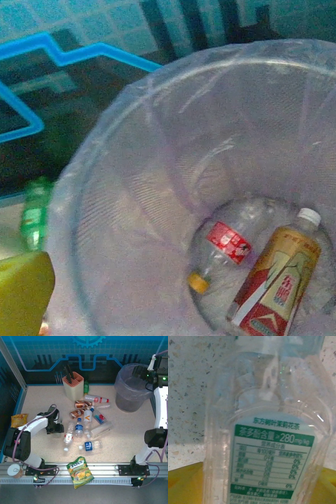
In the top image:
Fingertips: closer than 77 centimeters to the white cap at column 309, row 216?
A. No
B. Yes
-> B.
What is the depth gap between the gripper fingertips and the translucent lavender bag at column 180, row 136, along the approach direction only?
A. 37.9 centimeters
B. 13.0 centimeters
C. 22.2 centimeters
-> C.
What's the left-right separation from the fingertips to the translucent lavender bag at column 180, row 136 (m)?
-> 0.019 meters to the left
